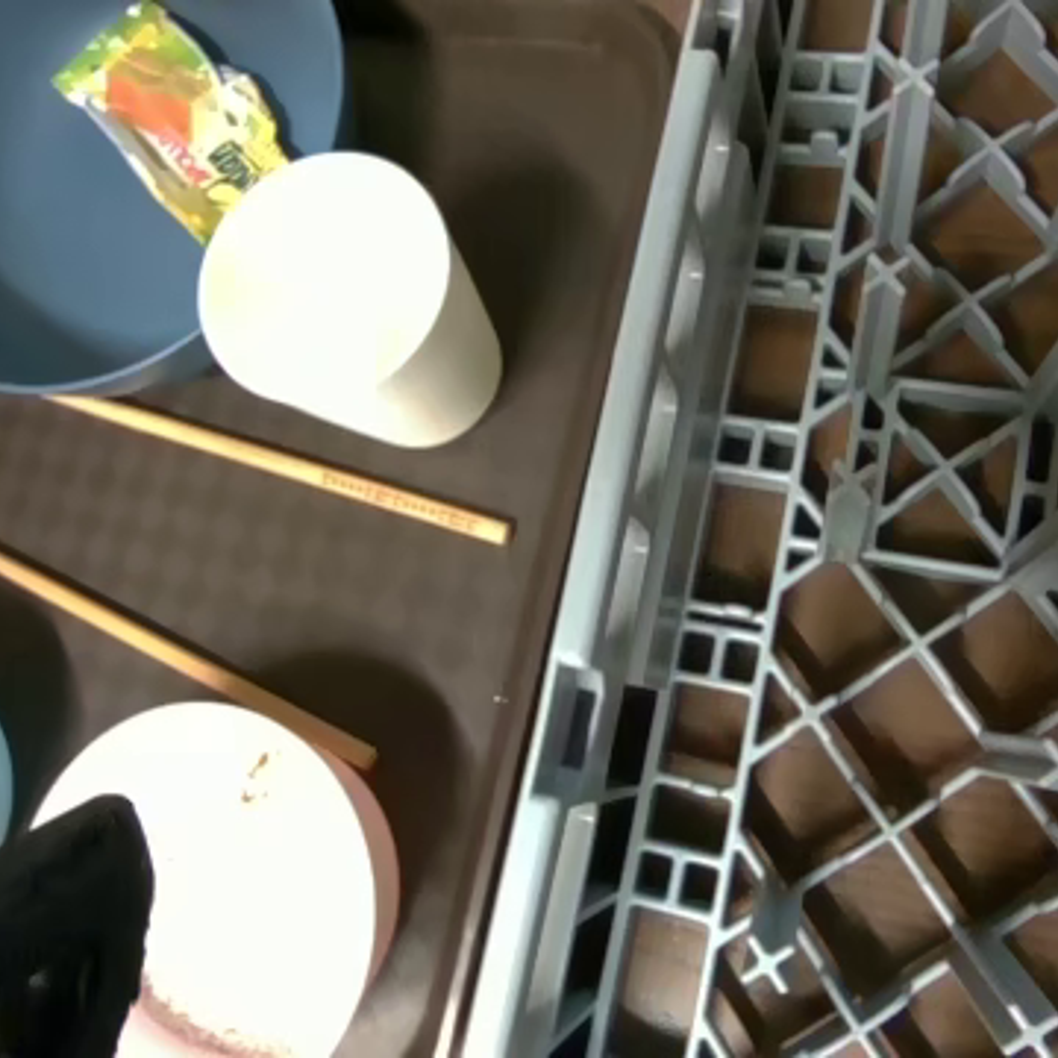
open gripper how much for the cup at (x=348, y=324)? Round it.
About 7cm
